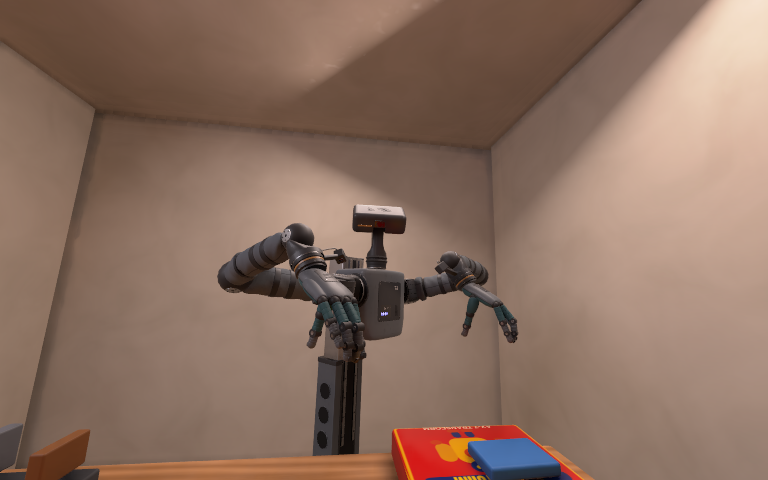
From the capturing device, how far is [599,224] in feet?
4.321

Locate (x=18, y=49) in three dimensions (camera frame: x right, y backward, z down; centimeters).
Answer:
(-193.7, -151.2, -101.0)

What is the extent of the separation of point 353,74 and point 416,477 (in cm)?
177.5

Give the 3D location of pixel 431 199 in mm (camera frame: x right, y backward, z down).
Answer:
(381, -2290, -325)

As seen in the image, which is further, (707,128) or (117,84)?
(117,84)

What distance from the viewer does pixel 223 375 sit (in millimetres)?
1886

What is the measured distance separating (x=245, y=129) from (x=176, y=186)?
645mm

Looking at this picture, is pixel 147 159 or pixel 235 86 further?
pixel 147 159

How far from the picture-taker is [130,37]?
141.8 cm

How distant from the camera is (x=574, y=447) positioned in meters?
1.393

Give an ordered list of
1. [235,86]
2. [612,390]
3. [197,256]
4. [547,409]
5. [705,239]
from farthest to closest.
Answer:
1. [197,256]
2. [235,86]
3. [547,409]
4. [612,390]
5. [705,239]

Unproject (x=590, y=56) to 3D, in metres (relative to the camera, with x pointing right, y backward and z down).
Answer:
(1.025, -1.416, -0.911)

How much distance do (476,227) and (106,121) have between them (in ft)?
9.387

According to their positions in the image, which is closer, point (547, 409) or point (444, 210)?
point (547, 409)

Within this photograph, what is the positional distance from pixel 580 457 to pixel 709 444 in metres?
0.619

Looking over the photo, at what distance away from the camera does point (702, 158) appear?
0.943 m

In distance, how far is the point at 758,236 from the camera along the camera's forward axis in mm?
805

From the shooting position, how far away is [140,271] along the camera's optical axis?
6.314ft

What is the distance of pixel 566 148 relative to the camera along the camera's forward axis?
5.065 feet

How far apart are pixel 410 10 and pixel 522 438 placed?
61.24 inches

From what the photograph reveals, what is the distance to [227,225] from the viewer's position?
204.9cm

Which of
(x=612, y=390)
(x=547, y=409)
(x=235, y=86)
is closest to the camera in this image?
(x=612, y=390)

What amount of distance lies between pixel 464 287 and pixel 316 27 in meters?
1.364
